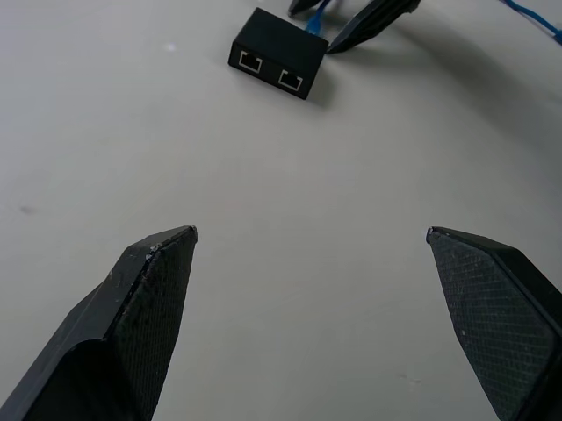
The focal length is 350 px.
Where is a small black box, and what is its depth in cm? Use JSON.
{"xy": [272, 50], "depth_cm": 20.9}
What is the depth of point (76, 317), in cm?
6.1
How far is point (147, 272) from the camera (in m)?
0.068
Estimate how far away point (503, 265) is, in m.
0.071
